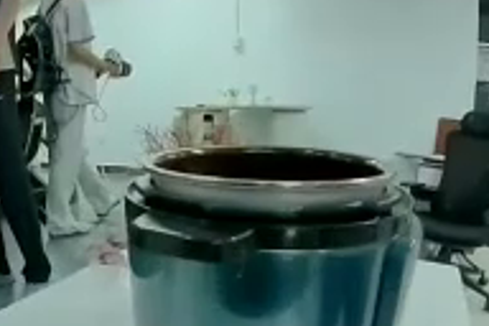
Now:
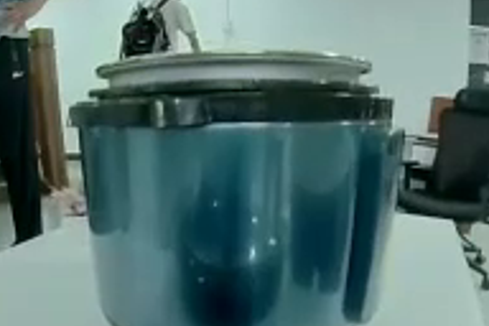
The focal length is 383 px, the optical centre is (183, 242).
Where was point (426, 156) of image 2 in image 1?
[433, 178]
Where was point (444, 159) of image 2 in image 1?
[450, 181]
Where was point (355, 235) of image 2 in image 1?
out of view
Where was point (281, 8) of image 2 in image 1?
[291, 27]
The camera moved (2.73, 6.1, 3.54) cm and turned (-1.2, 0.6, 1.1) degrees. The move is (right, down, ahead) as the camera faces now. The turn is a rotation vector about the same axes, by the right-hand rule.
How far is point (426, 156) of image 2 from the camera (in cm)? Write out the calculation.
Match in image 1: (433, 178)
Lens distortion: too large to triangulate
Estimated depth ≈ 232.7 cm
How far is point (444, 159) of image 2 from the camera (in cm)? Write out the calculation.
Match in image 1: (450, 181)
Lens distortion: too large to triangulate
Estimated depth ≈ 213.9 cm
